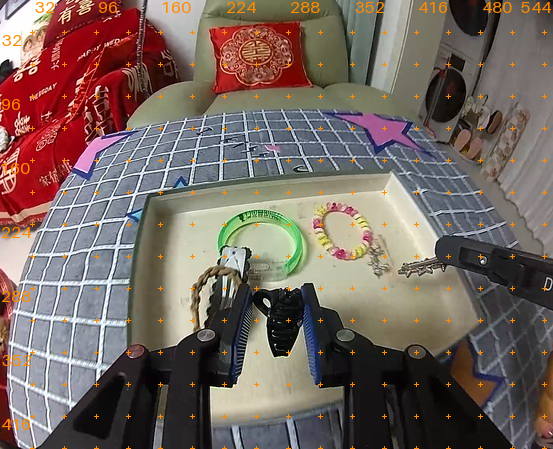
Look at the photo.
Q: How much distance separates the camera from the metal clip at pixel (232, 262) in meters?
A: 0.184 metres
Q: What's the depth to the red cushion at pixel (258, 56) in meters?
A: 0.796 metres
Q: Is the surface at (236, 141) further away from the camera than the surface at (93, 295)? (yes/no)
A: yes
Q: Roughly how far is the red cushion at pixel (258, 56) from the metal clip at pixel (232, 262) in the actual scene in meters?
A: 0.951 metres
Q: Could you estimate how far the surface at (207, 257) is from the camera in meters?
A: 0.212 metres
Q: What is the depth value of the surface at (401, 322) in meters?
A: 0.176 metres
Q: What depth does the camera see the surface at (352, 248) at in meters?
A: 0.226 metres
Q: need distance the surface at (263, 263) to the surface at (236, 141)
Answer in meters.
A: 0.221 metres
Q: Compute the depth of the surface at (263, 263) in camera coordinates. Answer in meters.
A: 0.208 metres
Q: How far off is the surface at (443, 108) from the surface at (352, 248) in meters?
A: 1.911 metres
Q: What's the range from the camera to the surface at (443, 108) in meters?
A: 1.347 metres
